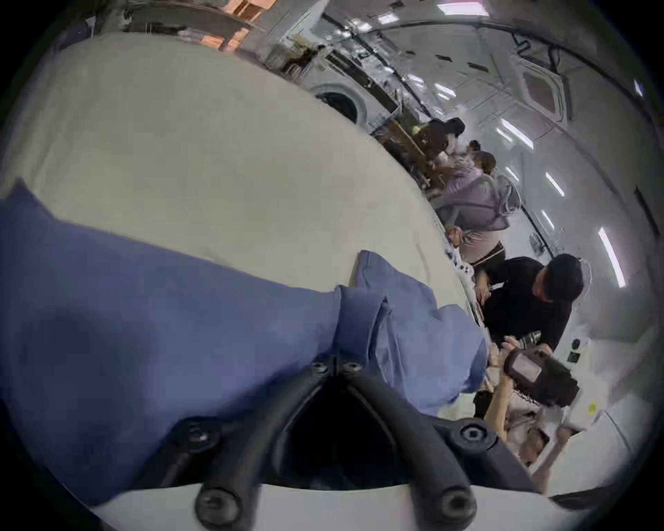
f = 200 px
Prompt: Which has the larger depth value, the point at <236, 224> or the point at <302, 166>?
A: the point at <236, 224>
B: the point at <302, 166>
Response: B

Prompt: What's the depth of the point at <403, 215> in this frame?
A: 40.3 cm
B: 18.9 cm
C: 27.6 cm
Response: A

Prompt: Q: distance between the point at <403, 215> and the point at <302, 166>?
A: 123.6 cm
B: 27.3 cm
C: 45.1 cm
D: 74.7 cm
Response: B

